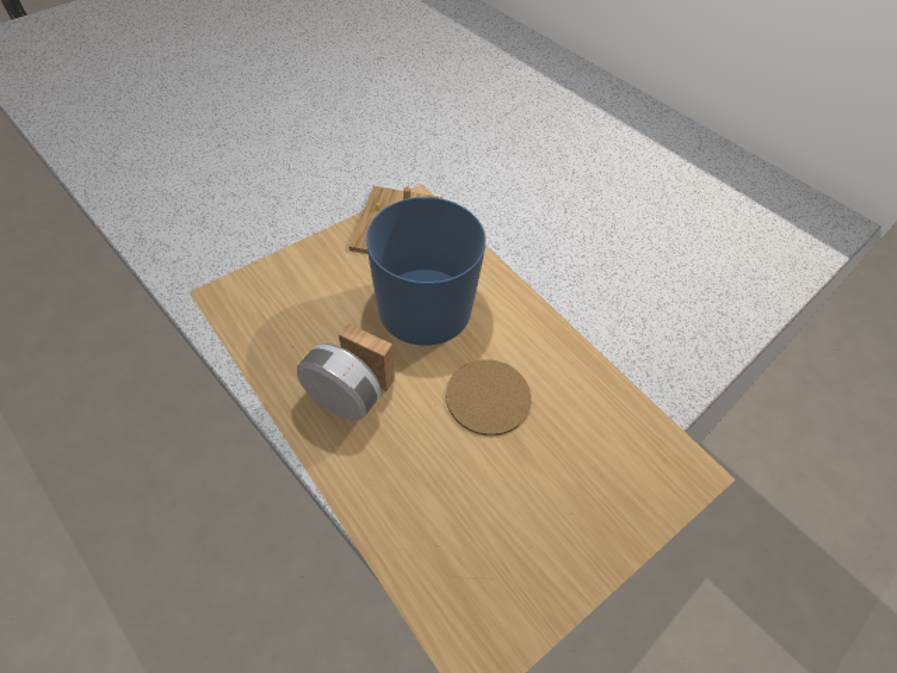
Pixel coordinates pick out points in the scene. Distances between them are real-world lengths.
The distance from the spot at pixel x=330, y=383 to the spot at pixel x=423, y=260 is 23.0 cm.
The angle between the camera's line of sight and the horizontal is 54°.
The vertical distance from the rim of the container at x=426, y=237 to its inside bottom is 11.3 cm.
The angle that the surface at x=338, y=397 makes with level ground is 90°.
